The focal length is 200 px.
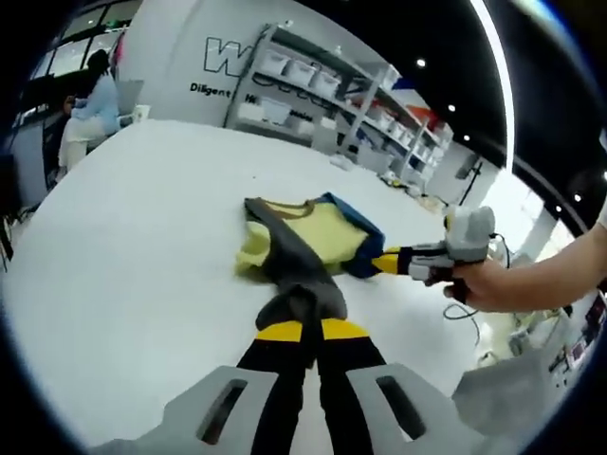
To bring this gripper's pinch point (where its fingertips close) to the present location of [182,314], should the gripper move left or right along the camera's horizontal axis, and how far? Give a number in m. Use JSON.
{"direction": "left", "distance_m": 0.116}

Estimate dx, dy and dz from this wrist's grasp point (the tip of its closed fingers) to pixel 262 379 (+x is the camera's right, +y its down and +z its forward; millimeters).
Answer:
(-13, 3, -70)

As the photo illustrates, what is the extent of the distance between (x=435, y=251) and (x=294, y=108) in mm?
2822

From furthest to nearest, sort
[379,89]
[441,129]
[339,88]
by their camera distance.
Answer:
[441,129]
[339,88]
[379,89]

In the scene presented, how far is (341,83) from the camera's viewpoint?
248.4 cm

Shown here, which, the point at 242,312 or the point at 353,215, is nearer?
the point at 242,312

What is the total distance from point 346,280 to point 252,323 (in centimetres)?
16.3

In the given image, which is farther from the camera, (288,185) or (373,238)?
(288,185)

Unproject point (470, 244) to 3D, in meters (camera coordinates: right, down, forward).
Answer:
(0.212, 0.022, 0.197)

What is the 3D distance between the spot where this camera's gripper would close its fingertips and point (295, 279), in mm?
101

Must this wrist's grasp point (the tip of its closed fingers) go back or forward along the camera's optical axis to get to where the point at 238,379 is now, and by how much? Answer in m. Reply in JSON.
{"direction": "back", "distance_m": 0.072}

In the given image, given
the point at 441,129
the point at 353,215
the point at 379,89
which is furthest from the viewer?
the point at 441,129

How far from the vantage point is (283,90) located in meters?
2.24

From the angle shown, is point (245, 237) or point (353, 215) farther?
point (353, 215)

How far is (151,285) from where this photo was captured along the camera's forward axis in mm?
155

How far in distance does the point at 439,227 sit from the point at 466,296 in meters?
0.88

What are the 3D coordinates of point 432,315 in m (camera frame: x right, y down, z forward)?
(0.231, 0.164, 0.295)

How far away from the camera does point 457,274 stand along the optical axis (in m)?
0.22

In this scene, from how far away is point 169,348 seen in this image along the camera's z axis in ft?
0.39

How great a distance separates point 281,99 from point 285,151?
2025 mm

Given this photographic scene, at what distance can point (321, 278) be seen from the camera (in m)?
0.23

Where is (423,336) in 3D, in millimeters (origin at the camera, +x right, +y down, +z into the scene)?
(183, 172, 244)

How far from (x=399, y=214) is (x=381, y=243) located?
1.722ft

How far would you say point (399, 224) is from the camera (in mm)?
646

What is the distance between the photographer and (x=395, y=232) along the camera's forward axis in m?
0.56

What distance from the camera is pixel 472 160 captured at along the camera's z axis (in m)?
1.54

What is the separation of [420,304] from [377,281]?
0.10 meters
